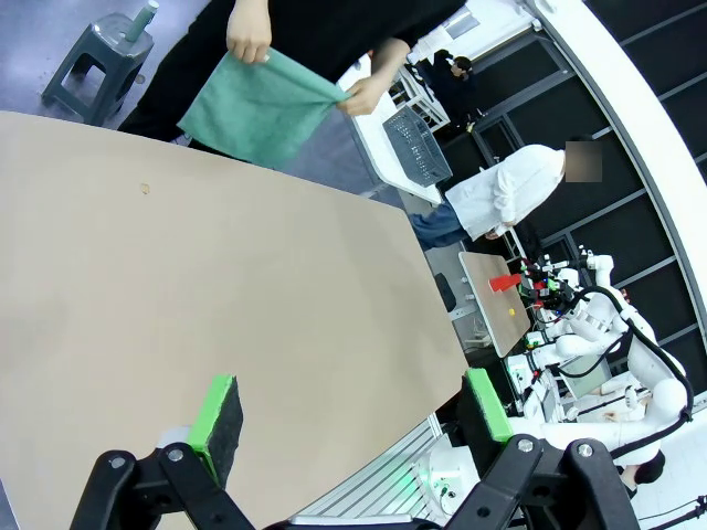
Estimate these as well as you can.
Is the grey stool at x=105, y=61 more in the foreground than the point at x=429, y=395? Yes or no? no
